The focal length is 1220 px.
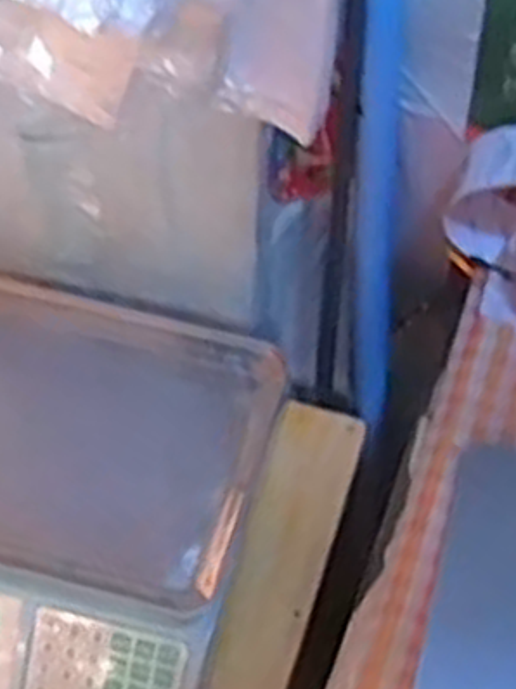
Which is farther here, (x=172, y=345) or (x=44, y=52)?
(x=172, y=345)

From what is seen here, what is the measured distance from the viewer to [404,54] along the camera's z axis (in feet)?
2.97

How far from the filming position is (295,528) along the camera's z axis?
0.99 metres

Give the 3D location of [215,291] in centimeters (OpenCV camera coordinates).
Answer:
(-3.7, -4.5, 106.7)

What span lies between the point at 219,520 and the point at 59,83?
0.32 m

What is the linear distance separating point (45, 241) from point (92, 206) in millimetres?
69

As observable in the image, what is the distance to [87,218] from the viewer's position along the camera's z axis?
1.01 m

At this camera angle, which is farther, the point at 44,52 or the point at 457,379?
the point at 457,379

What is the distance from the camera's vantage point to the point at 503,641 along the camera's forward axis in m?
0.78

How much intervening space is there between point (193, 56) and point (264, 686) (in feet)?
1.56

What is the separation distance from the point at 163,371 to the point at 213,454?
81 millimetres

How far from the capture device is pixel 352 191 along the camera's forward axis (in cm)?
98.7

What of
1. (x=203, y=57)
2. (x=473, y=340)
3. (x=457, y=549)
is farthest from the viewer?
(x=473, y=340)

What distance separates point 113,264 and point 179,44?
14.34 inches

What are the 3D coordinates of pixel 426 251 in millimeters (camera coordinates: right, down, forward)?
(146, -79, 1072)

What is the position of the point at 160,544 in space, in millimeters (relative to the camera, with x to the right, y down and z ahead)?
(-71, 144, 866)

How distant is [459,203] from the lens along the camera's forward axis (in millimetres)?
931

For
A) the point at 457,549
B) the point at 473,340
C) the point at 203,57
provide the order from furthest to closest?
the point at 473,340 > the point at 457,549 > the point at 203,57

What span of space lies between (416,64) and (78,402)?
13.89 inches

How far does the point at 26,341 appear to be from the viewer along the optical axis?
95.4cm

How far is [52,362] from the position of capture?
94.9 centimetres

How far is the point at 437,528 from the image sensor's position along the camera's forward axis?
2.694 ft

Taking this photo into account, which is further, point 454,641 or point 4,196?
point 4,196
